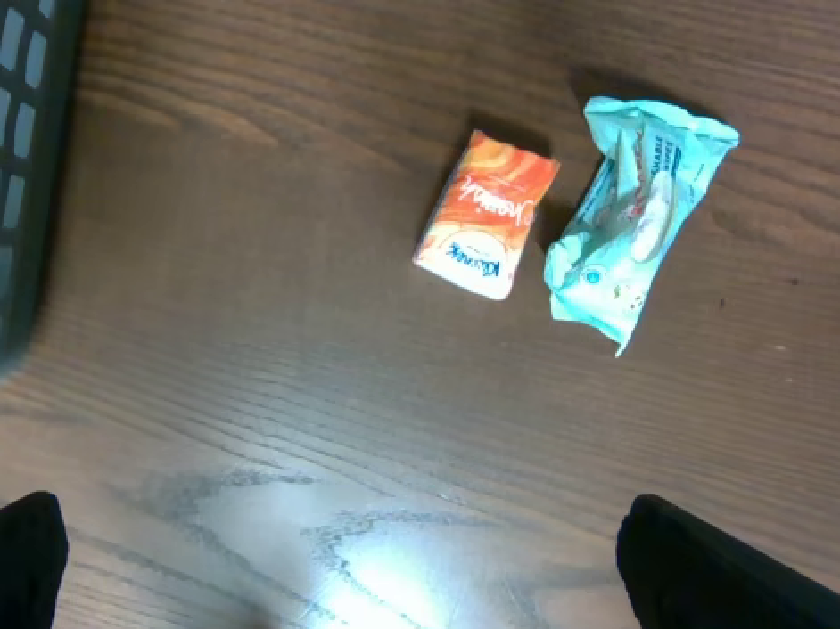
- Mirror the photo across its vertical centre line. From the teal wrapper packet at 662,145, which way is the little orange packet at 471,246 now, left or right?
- Right
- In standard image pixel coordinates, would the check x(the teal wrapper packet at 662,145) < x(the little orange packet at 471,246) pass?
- No
